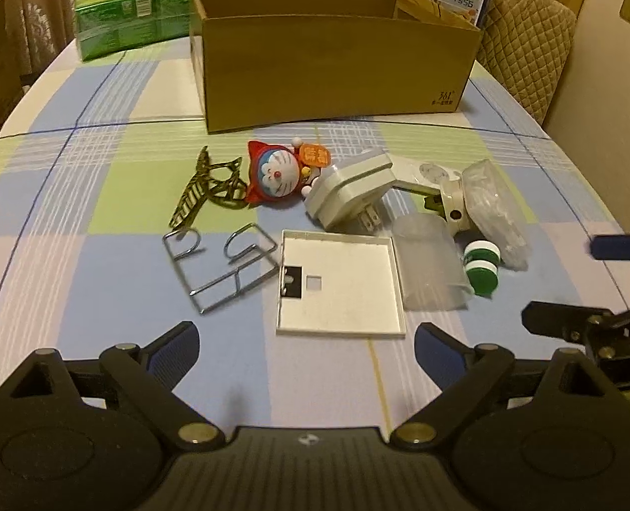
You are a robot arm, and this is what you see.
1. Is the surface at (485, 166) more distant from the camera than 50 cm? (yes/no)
no
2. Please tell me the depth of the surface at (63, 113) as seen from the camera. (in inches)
14.7 in
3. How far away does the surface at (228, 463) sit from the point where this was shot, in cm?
5.4 cm
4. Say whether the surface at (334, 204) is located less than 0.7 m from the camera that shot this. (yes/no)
yes
